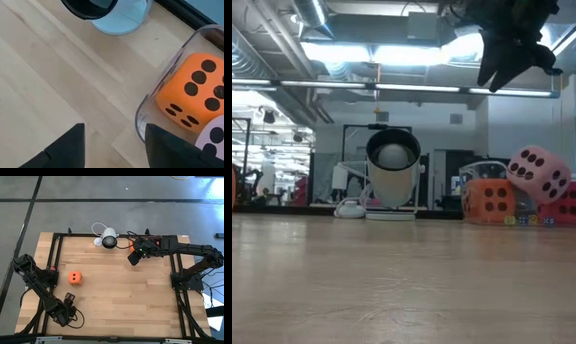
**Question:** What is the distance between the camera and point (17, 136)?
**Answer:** Roughly 32.2 cm

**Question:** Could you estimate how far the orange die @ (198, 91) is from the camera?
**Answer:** Roughly 26.1 cm

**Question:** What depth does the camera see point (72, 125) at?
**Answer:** Roughly 32.9 cm

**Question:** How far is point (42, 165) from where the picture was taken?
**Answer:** Roughly 6.1 cm

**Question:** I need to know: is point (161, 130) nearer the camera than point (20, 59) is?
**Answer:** Yes

